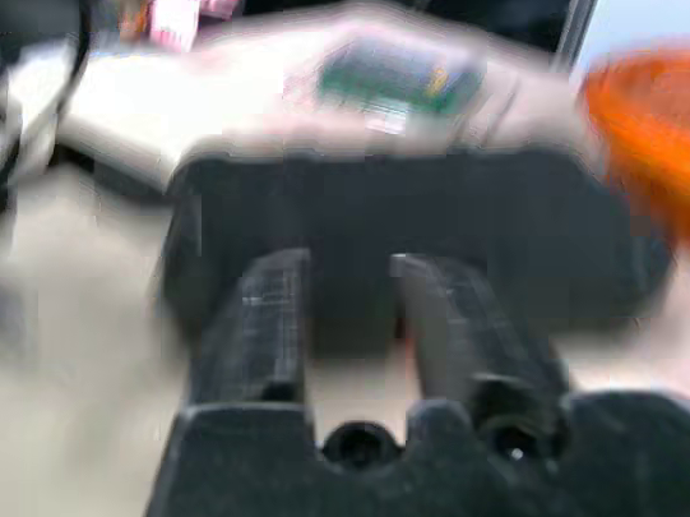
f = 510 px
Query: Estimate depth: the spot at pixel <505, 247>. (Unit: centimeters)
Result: Roughly 23.5 cm.
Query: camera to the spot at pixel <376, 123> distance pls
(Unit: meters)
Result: I'd estimate 0.489 m.
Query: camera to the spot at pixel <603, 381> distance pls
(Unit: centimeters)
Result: About 26.2 cm.
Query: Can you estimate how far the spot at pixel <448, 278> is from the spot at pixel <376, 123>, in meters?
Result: 0.413 m or so.
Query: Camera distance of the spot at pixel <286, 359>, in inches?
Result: The spot at pixel <286, 359> sits about 3.0 in away.
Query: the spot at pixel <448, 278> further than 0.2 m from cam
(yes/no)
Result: no
